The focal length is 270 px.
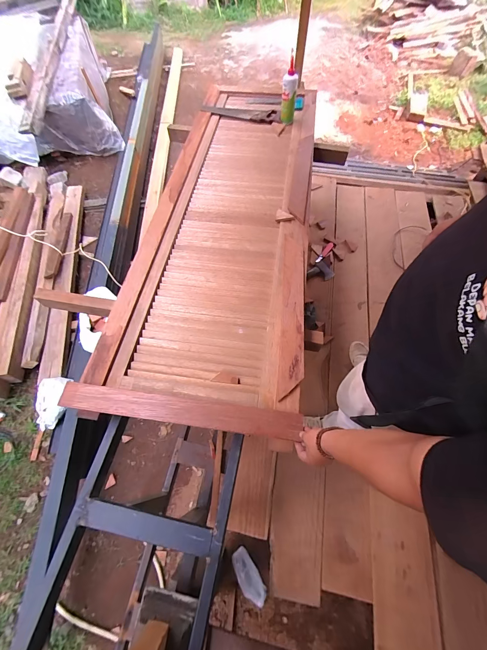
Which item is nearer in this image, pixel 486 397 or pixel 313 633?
pixel 486 397

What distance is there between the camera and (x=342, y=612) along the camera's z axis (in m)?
1.422

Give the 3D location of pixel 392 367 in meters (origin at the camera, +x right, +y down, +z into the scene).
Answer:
(0.229, 0.065, 0.413)

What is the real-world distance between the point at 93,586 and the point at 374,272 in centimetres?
224.7

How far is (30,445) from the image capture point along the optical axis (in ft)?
5.291

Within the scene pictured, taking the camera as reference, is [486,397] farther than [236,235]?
No

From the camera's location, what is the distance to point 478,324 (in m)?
0.196

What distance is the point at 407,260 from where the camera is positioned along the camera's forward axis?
154.5 cm

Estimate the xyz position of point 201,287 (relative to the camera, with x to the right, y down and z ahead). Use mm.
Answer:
(-140, -124, 893)

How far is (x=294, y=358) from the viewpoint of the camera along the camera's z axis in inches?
29.49

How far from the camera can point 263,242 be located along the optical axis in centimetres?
99.6

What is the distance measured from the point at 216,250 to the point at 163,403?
0.559m

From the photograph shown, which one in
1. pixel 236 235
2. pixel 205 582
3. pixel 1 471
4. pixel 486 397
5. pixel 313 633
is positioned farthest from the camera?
pixel 1 471

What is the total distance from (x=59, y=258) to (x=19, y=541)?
171.4 cm

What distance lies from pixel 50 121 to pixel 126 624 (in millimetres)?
2874

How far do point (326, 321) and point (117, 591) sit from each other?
1.763 m

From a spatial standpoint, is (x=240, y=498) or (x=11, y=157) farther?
(x=11, y=157)

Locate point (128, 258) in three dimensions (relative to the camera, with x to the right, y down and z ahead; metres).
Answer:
(-0.871, -0.499, 2.041)

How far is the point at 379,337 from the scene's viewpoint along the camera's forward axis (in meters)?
0.473

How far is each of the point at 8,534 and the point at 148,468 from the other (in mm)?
739

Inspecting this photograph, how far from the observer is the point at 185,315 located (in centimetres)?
84.4

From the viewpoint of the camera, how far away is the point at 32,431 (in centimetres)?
165.3

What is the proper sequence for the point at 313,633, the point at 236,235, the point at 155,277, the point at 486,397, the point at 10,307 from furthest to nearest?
the point at 10,307
the point at 313,633
the point at 236,235
the point at 155,277
the point at 486,397
